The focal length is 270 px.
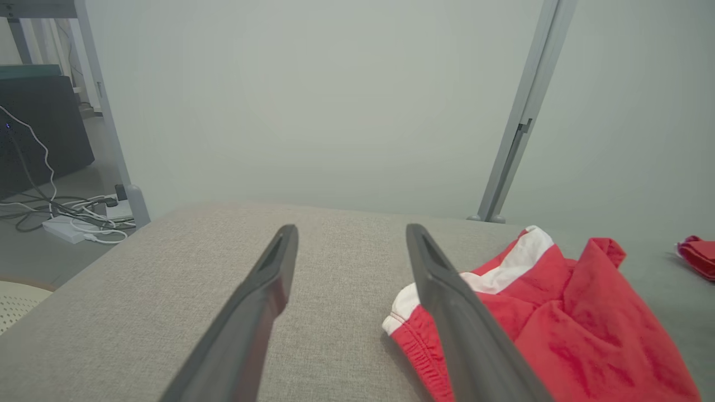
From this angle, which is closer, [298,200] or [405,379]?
[405,379]

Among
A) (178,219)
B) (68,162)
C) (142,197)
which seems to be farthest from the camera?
(68,162)

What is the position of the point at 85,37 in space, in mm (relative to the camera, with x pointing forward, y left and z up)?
(551, 584, 381)

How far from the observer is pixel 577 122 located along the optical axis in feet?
2.125

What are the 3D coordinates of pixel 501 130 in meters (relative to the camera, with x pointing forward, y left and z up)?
(0.659, -0.350, 0.201)

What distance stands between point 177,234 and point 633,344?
461 mm

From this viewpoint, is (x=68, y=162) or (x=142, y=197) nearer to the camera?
(x=142, y=197)

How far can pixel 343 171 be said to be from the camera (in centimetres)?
70.5

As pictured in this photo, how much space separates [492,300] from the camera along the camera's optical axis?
8.86 inches

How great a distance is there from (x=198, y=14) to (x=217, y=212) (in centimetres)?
45.0

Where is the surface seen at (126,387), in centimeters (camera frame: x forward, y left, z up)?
(18.1, 15.9, -12.0)

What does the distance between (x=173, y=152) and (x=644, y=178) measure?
1.229 metres

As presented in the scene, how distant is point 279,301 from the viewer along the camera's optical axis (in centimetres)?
8.0

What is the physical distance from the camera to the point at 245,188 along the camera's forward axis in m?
0.731

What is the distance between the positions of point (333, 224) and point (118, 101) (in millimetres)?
645

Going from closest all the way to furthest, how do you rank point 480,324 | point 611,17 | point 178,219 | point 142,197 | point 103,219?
point 480,324
point 178,219
point 611,17
point 142,197
point 103,219

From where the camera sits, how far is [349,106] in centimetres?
63.8

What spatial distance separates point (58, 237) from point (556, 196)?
1.670 meters

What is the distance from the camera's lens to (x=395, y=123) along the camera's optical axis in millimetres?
653

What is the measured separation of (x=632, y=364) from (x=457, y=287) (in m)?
0.182

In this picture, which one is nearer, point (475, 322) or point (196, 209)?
point (475, 322)

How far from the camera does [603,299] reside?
0.667 ft

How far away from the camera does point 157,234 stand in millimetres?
361
